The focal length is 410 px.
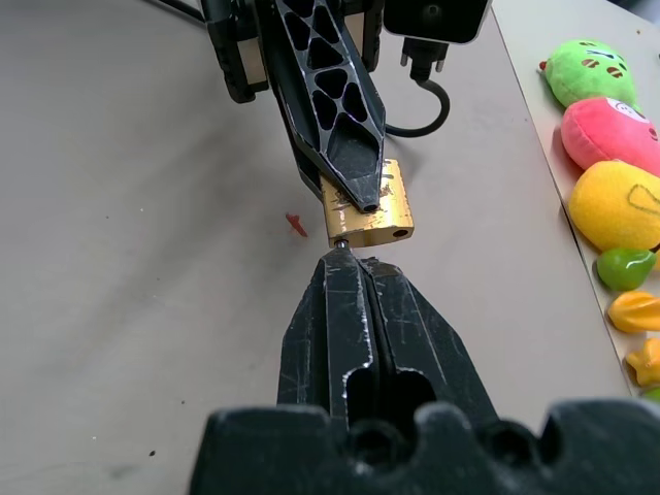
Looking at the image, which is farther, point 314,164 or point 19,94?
point 19,94

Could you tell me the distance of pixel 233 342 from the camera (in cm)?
17.7

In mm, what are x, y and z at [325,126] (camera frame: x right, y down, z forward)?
(0, -35, 121)

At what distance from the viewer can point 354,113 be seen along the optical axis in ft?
0.401

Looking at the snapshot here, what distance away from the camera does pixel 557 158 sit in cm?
34.1

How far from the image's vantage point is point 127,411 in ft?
0.484

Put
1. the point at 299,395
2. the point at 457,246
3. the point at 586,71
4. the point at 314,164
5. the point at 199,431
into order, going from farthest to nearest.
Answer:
the point at 586,71 → the point at 457,246 → the point at 199,431 → the point at 314,164 → the point at 299,395

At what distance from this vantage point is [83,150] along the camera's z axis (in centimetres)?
19.0

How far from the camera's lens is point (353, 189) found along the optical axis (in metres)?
0.118

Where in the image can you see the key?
[342,248]

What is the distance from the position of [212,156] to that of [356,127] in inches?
4.81

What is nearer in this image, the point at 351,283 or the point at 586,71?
the point at 351,283

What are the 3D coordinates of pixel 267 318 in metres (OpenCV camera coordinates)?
(-0.027, 0.033, 0.189)

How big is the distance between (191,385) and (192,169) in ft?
0.355

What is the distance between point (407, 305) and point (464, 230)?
0.699 feet

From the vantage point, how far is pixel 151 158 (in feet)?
0.667

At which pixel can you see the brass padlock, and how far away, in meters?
(366, 212), 0.121 meters

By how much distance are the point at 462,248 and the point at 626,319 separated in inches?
4.66

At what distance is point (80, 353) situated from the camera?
5.93 inches
